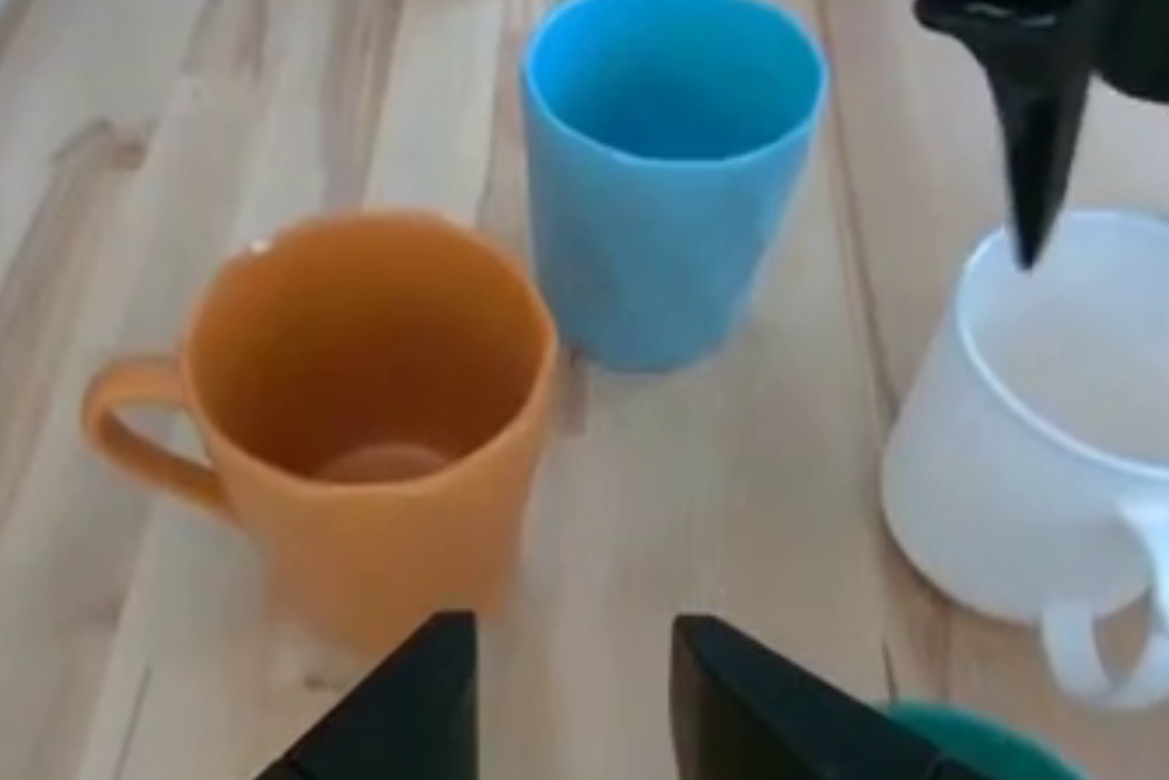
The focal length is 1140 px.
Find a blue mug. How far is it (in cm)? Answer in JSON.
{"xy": [677, 71], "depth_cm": 36.0}
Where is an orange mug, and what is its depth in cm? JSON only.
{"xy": [355, 379], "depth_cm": 31.5}
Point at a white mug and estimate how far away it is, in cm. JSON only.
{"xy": [1111, 400], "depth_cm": 31.4}
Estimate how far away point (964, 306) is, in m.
0.278
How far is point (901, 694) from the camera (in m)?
0.316
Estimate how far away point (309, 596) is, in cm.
29.8
